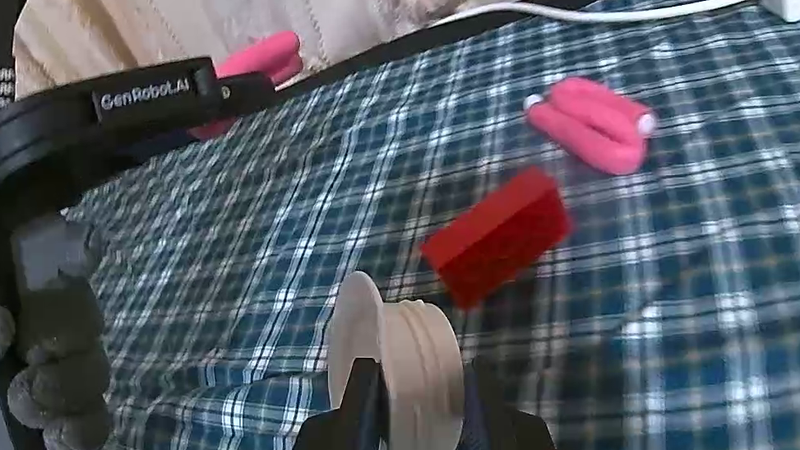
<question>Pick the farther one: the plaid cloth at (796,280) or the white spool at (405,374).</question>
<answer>the plaid cloth</answer>
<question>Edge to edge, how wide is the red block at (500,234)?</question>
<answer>4cm</answer>
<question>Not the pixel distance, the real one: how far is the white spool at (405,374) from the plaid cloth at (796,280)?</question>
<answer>15cm</answer>
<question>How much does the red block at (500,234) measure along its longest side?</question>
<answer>6cm</answer>
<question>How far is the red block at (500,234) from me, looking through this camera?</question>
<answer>21cm</answer>
